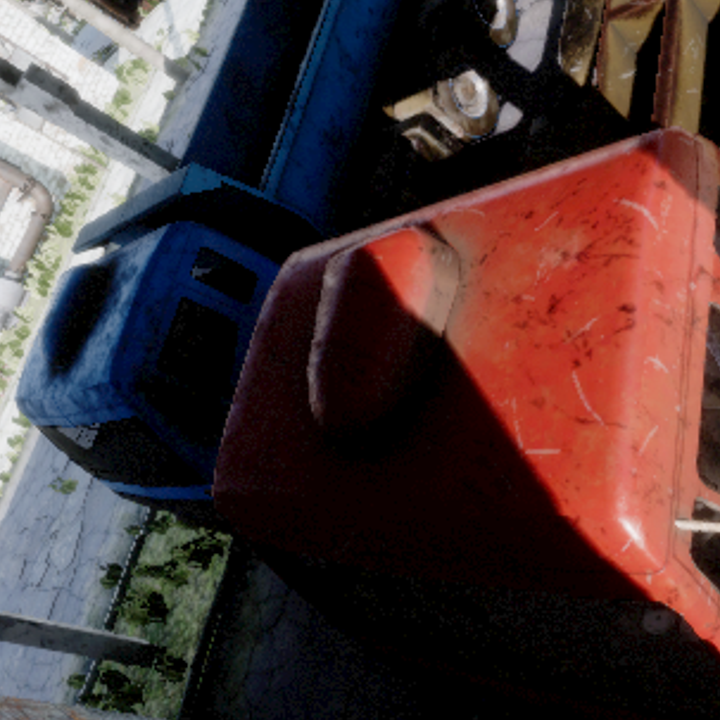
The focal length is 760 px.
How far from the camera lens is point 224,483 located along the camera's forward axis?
440 centimetres

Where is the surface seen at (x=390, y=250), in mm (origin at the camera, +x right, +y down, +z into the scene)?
(147, -516, 3463)

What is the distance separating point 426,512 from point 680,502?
992 mm

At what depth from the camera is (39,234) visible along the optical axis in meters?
27.6

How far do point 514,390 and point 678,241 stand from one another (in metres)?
0.84

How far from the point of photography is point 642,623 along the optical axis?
11.3ft

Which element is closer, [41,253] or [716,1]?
[716,1]

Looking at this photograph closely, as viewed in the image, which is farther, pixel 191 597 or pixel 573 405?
pixel 191 597

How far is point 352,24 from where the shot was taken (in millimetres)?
8711

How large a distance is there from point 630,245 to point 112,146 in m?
10.6

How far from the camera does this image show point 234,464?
14.3 feet

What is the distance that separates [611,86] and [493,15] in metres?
4.53

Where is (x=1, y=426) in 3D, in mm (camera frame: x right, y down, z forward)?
(-10242, 1792, 22401)

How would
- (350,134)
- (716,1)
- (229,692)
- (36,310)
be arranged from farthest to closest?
(36,310) > (229,692) > (350,134) > (716,1)

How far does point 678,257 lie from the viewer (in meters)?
2.78

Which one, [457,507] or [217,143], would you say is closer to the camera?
[457,507]

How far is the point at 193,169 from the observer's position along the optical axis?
7073 mm

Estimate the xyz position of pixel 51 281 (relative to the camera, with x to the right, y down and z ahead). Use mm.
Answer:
(-10001, -2663, 24978)

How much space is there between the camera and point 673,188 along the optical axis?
9.35ft

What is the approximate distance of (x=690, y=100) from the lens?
5.96 meters

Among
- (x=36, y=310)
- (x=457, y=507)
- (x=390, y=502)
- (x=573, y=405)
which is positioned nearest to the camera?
(x=573, y=405)

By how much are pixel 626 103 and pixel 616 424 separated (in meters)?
5.09

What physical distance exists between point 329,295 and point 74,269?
471 centimetres
